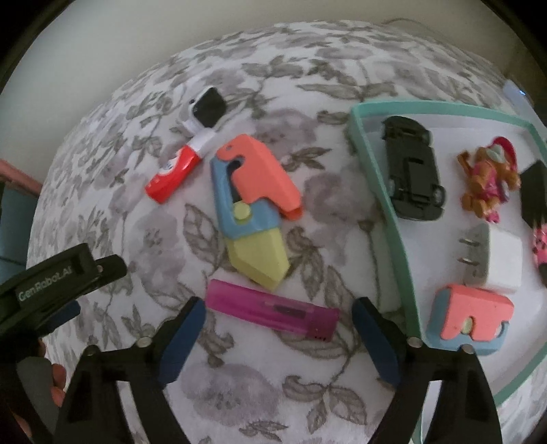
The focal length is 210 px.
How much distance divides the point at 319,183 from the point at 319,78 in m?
0.123

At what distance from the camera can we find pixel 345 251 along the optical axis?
12.3 cm

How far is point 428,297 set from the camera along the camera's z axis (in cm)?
10.2

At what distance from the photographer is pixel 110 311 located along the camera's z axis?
15.2cm

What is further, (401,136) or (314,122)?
(314,122)

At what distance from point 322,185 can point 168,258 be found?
126 millimetres

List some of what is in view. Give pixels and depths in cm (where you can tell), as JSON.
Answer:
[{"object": "white plug charger", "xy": [503, 260]}, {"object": "red squeeze tube", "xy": [173, 174], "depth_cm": 14.4}, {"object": "folded coral-and-blue toy knife", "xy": [472, 318]}, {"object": "white smartwatch", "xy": [209, 108], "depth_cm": 15.3}, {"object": "black toy car", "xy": [414, 174], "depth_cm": 9.4}, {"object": "translucent pink lighter", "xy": [274, 313], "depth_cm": 11.5}]

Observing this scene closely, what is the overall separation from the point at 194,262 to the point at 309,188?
0.313ft

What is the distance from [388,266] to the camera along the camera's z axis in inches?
4.52

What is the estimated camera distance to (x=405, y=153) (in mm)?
98

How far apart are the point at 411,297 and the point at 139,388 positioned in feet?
0.398

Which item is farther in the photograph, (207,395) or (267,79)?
(267,79)

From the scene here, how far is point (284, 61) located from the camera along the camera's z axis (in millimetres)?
174

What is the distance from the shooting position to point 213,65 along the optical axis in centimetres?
20.3

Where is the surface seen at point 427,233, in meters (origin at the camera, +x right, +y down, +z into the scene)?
(0.097, -0.005, 0.110)

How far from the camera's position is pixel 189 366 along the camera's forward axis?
0.126 m

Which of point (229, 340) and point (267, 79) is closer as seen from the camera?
point (229, 340)

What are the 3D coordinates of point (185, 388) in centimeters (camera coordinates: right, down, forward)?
(-7.1, 11.5, 12.2)
